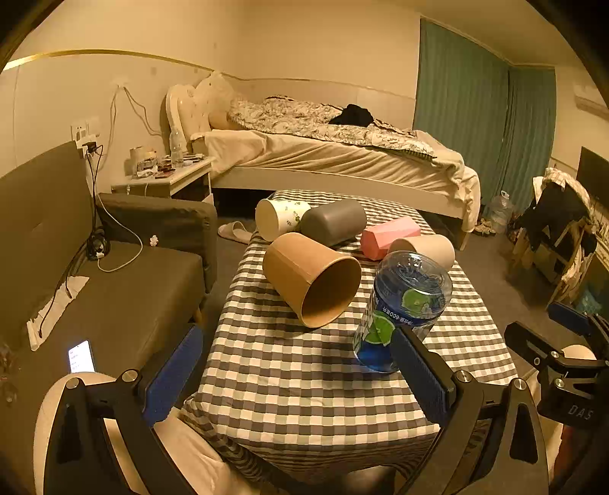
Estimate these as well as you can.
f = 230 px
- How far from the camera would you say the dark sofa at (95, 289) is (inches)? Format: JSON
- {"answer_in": 19.9}
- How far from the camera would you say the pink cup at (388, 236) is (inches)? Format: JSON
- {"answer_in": 13.4}
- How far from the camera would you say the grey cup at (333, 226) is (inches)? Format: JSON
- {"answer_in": 13.6}
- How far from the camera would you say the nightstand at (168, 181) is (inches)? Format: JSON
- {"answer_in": 32.1}
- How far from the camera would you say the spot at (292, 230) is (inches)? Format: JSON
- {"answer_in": 15.0}
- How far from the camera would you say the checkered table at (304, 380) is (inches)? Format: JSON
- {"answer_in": 7.8}
